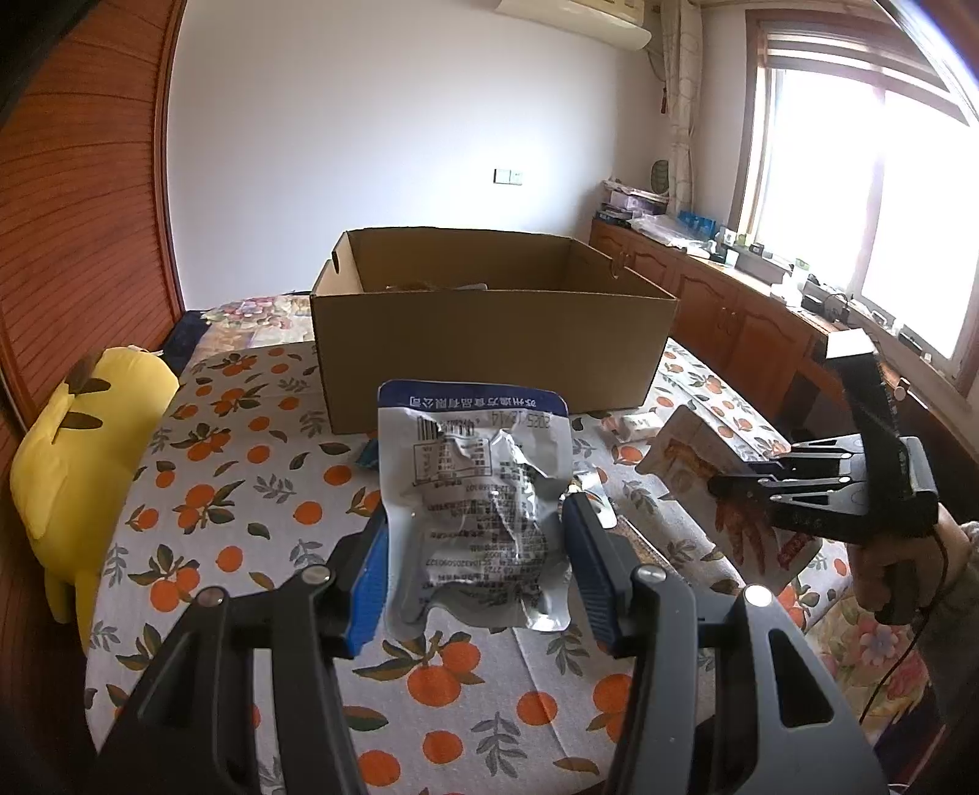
| farther target (the open brown cardboard box seen at (490, 343), the crinkled silver foil pouch seen at (476, 508)) | the open brown cardboard box |
| width of the crinkled silver foil pouch seen at (476, 508) in scene | 5.2 cm |
